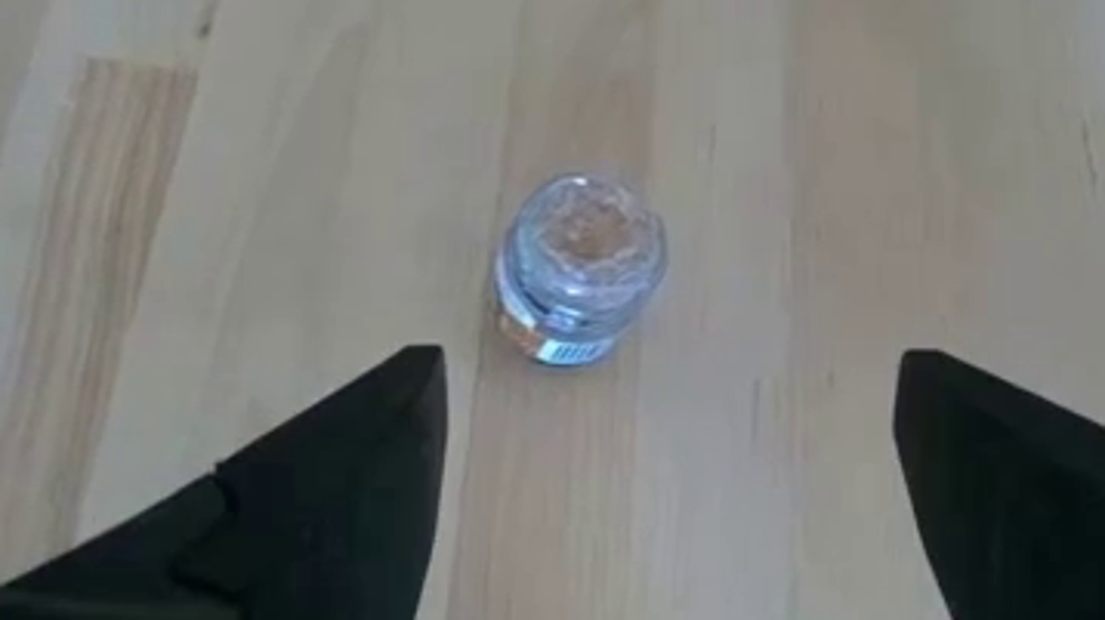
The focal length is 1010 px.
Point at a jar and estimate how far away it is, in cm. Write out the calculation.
Pixel: (584, 269)
Opposite edges: (509, 227), (638, 313)
Apparent span = √((638 - 509)² + (313 - 227)²) = 155 px
Physical span ≈ 3.8 cm
Depth = focal length × physical span / apparent span = 1010 × 3.8 / 155 = 24.8 cm
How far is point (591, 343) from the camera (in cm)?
26.8
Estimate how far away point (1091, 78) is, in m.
0.370
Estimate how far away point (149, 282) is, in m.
0.276
